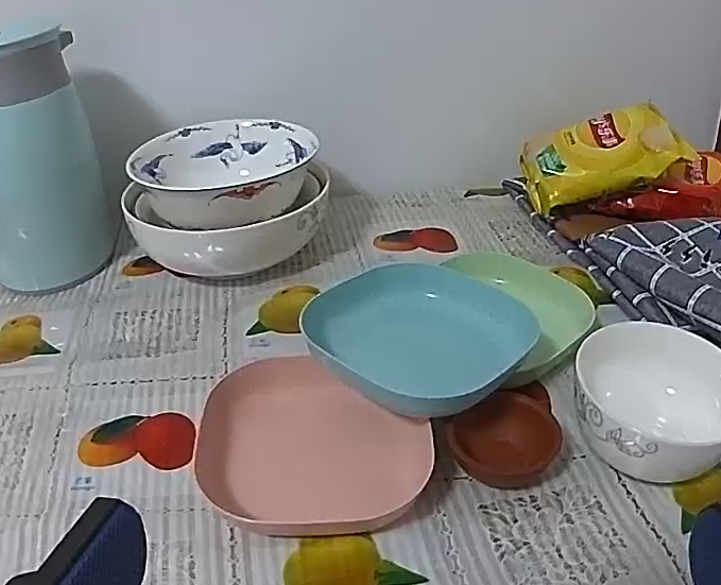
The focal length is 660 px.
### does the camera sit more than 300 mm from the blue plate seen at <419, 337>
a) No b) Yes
b

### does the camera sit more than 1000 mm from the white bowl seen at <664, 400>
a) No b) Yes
a

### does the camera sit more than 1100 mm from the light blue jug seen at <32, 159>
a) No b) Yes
a

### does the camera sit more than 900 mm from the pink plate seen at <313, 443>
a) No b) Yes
a

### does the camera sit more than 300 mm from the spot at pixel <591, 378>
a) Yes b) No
a

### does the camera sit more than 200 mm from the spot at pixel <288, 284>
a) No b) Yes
b

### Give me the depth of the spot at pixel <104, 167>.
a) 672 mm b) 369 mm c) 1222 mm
a

